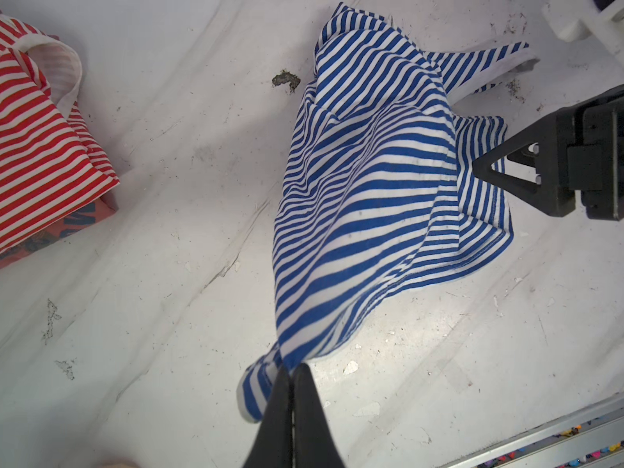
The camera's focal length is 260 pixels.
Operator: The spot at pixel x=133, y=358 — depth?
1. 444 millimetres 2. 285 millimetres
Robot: 2
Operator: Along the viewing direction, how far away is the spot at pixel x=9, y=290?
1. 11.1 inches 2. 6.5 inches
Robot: 1
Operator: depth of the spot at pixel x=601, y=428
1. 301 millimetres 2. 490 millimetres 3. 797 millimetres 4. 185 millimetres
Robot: 1
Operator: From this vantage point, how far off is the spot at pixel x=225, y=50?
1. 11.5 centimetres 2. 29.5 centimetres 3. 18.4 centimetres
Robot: 2
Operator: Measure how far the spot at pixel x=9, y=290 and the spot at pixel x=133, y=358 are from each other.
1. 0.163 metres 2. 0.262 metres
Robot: 1
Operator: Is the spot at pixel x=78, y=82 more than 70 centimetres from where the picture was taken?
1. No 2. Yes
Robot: 1
